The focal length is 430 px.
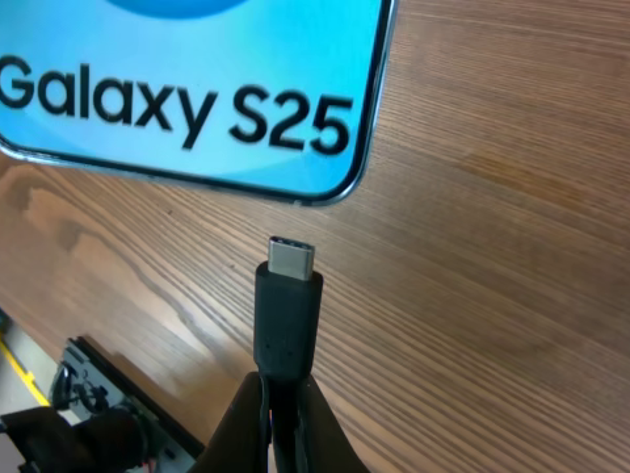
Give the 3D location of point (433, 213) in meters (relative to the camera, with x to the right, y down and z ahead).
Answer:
(0.095, -0.018, 0.351)

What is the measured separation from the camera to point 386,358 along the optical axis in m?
0.361

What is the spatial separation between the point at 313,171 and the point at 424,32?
0.349m

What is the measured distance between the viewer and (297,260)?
80mm

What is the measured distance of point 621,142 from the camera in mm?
304

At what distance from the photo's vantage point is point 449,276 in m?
0.344

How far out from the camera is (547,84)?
323mm

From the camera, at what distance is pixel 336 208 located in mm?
385

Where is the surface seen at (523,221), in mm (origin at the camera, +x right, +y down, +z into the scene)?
(152, -11, 325)

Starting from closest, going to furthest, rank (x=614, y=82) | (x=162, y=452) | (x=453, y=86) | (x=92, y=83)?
(x=92, y=83)
(x=614, y=82)
(x=453, y=86)
(x=162, y=452)

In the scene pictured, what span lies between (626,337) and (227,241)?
331 millimetres

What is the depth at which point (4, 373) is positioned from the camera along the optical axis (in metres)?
1.957

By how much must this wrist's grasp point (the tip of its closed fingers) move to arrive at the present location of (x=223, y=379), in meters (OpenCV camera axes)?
(-0.085, 0.110, 0.332)

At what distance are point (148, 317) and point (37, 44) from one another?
44.8cm

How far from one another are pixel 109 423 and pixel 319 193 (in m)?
0.446

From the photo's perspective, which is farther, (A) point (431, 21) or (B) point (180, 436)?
(B) point (180, 436)

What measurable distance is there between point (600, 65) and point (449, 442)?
296 millimetres

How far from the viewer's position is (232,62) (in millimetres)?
64

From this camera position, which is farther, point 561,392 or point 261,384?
point 561,392

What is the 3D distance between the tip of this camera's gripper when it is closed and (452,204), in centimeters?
28.3

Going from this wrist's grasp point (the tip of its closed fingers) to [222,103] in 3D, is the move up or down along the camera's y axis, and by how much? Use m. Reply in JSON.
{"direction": "up", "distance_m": 0.055}

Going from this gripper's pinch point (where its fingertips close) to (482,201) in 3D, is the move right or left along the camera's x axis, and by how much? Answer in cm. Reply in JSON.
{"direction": "right", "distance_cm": 13.6}

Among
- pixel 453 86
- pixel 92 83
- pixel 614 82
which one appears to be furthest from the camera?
pixel 453 86

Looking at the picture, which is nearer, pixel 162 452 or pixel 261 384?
pixel 261 384

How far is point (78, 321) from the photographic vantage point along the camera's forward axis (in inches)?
20.65

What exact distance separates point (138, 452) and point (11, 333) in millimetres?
2029

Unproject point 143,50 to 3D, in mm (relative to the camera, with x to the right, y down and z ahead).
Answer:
(-27, -29, 65)
